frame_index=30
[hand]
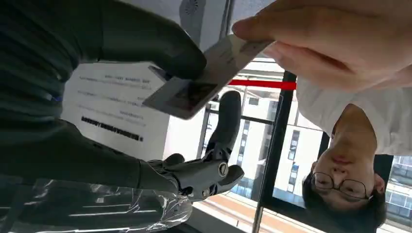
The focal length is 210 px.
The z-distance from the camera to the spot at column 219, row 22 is 4.4 ft.
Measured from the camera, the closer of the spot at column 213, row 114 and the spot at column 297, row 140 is the spot at column 297, row 140.
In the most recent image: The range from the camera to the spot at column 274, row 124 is 11.5 ft.
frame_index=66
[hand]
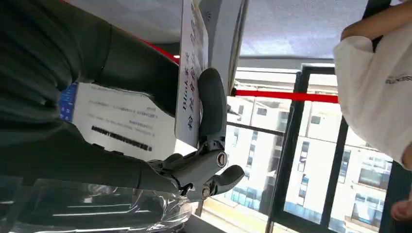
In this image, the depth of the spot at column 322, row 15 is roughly 6.4 ft.
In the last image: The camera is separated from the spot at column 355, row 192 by 9.2 ft.
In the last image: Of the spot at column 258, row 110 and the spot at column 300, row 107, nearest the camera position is the spot at column 300, row 107.
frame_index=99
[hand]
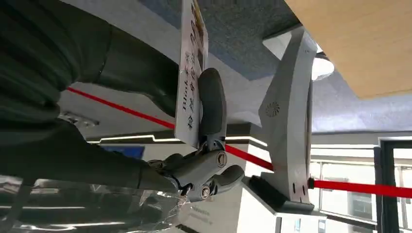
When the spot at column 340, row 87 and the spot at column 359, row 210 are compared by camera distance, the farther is the spot at column 359, row 210.
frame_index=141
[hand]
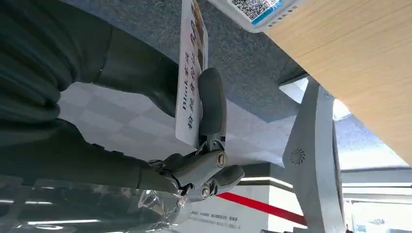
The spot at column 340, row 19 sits 0.5 ft from the camera.
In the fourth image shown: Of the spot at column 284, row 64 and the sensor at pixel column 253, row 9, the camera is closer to the sensor at pixel column 253, row 9.
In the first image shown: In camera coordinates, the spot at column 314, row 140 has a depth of 10.5 ft.
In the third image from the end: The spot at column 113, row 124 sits 12.5 ft from the camera.
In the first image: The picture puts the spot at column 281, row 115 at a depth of 11.1 ft.
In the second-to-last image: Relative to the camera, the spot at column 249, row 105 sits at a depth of 8.7 ft.
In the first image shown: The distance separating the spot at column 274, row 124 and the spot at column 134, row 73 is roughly 8.3 ft.
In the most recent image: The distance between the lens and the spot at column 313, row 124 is 3.8 ft.
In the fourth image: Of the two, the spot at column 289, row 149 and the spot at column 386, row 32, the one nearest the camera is the spot at column 386, row 32.
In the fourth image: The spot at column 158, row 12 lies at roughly 3.6 ft from the camera.
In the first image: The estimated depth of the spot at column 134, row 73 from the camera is 11.8 ft.
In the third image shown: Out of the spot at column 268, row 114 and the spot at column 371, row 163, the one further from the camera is the spot at column 371, row 163.
